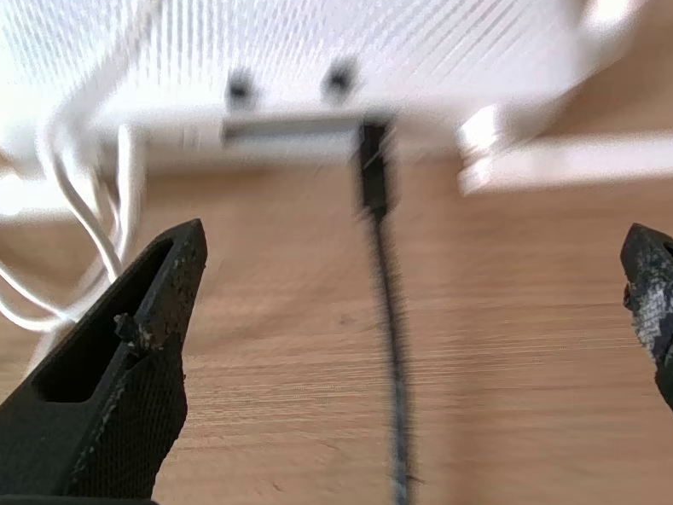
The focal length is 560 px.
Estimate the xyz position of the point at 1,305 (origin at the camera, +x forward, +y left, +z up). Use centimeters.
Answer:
(19.2, 11.2, -1.8)

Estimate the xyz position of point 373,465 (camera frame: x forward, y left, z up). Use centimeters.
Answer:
(17.5, -1.2, -6.8)

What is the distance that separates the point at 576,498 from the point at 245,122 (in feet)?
0.538

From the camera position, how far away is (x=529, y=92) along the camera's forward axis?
17.5cm

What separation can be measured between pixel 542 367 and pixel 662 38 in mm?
158

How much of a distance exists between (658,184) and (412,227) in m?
0.101

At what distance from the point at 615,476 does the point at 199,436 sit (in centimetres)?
13.7

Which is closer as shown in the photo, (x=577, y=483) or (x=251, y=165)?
(x=577, y=483)

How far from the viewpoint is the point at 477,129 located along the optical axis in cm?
18.6

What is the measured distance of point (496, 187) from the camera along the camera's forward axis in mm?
210

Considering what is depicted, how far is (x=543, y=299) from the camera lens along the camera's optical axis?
19.4cm

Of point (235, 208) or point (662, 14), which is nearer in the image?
point (235, 208)

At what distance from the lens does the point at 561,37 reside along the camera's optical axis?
0.178 metres

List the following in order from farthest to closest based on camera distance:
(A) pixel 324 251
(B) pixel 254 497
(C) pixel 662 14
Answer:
1. (C) pixel 662 14
2. (A) pixel 324 251
3. (B) pixel 254 497

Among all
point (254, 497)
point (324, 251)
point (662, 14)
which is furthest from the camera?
point (662, 14)

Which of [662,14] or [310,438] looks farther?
[662,14]

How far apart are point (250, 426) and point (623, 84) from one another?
20.0cm

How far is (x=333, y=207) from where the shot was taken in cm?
20.4

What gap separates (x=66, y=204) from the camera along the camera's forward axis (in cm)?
19.2

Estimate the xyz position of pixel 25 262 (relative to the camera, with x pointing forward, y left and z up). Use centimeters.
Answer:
(19.7, 10.7, -0.3)

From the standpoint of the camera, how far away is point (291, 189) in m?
0.207

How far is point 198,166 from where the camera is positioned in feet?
0.687

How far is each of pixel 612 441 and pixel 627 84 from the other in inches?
5.72
